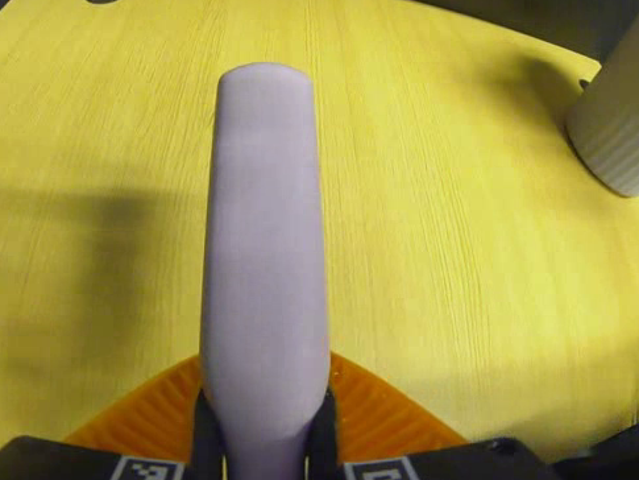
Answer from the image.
Input: Please compare the spot at pixel (352, 322) and the spot at pixel (559, 239) and say which is nearer to the camera.
Output: the spot at pixel (352, 322)
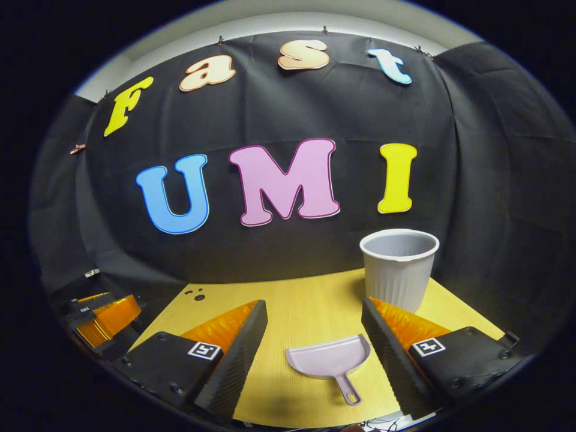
Input: Please compare the spot at pixel (348, 272) and the spot at pixel (398, 311) and say which is nearer to the camera.
Output: the spot at pixel (398, 311)
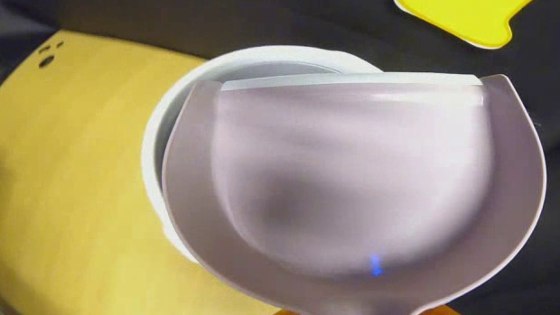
Input: Please compare the spot at pixel (510, 16) and the spot at pixel (233, 276) and say which is nearer to the camera.
Output: the spot at pixel (233, 276)
